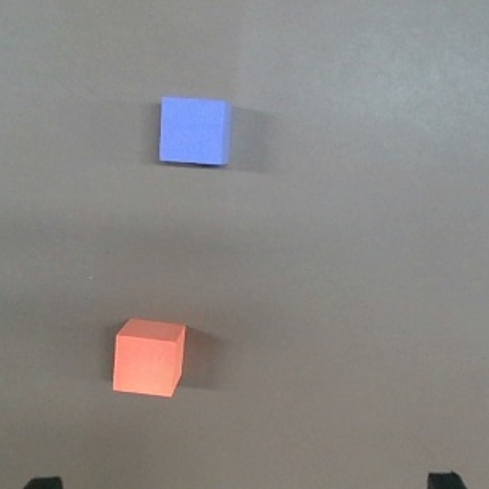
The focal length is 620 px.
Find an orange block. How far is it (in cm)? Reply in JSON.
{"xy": [147, 346], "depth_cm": 62.9}
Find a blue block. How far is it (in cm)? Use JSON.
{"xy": [193, 123], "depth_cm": 58.2}
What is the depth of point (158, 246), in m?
0.666
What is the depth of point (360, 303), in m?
0.672
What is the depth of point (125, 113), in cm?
63.9
